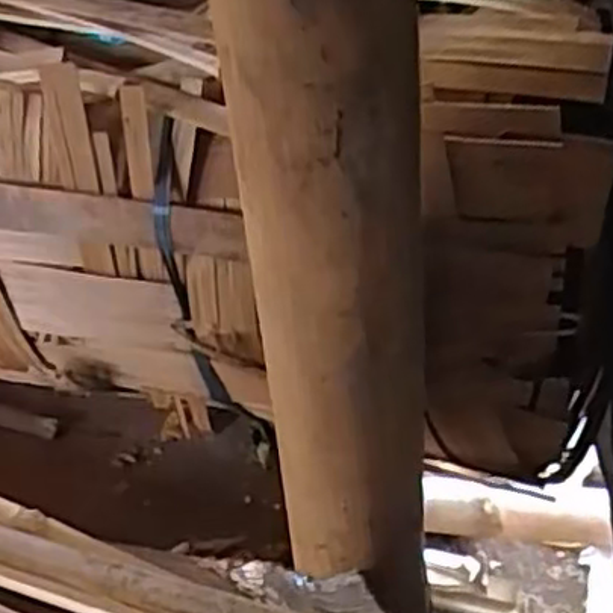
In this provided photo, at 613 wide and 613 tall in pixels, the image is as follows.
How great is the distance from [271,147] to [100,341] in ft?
0.896

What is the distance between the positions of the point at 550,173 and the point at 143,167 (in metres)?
0.224

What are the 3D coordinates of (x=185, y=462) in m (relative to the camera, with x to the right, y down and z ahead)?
(-0.094, 0.123, 0.722)

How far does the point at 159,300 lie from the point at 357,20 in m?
0.262

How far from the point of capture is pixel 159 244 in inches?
21.38

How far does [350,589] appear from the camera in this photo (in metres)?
0.504

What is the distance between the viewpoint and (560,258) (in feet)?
1.619

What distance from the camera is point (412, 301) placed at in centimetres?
44.3

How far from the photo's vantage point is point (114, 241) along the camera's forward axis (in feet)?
1.756

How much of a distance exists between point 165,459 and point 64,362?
13.4cm

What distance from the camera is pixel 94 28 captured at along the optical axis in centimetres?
54.7

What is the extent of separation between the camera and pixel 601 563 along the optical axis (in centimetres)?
113.9

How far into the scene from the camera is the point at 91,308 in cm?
58.7

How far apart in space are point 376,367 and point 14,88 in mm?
266

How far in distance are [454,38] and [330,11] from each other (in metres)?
0.207

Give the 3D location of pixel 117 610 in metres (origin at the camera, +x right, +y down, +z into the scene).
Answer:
(-0.112, 0.180, 0.540)

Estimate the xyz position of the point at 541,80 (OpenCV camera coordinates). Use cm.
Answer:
(12.3, -11.7, 49.3)

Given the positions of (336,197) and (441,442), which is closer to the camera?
(336,197)

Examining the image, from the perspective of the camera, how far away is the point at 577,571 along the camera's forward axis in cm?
131.8
